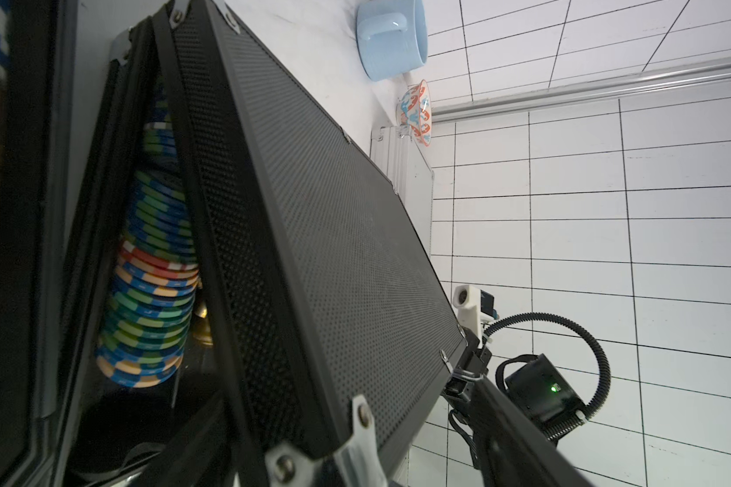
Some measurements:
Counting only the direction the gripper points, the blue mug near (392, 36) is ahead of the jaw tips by 16.6 inches.
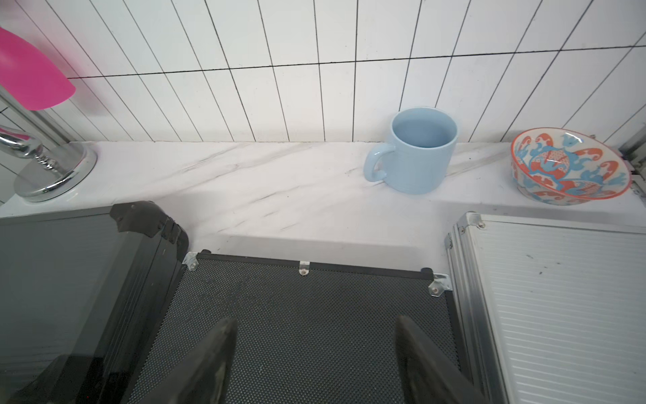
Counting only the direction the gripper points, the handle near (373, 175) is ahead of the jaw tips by 10.8 inches.
